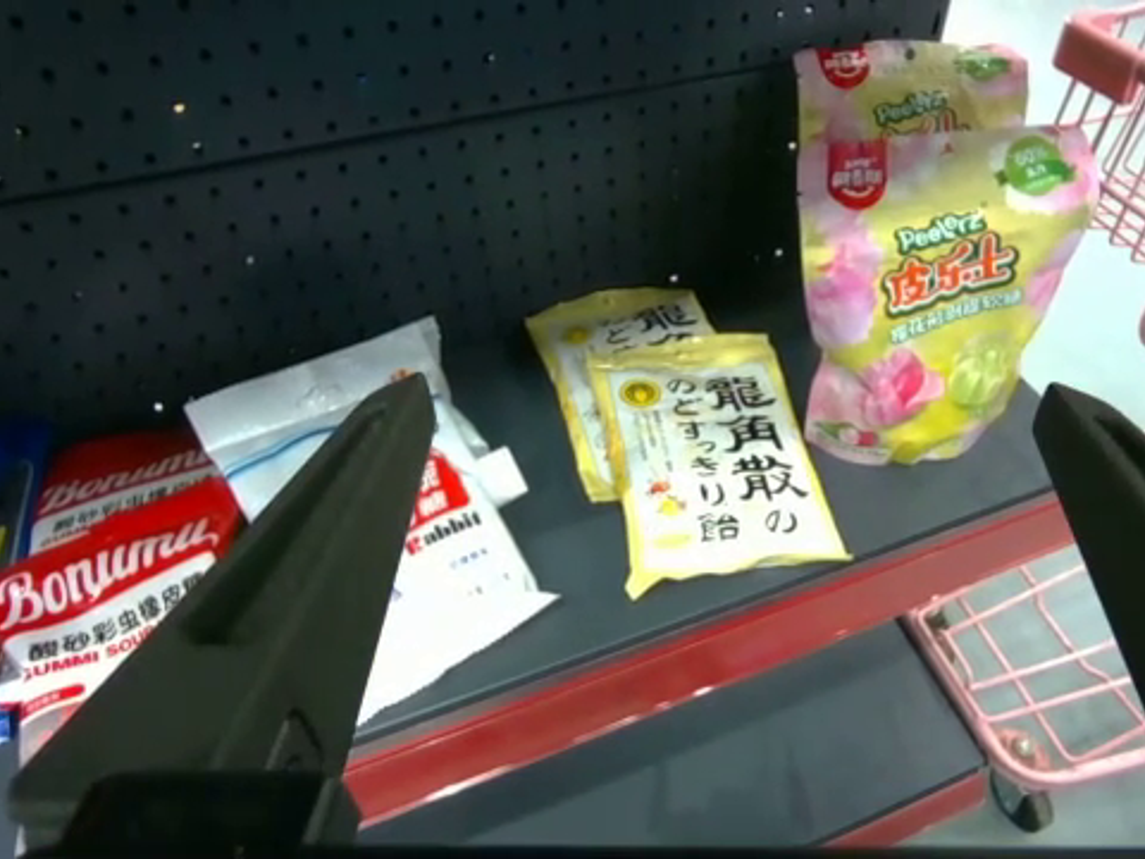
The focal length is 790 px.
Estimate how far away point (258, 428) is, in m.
0.458
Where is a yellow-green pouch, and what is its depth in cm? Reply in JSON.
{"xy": [726, 514], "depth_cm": 46.2}
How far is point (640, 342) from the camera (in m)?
0.563
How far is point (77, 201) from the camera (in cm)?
43.8
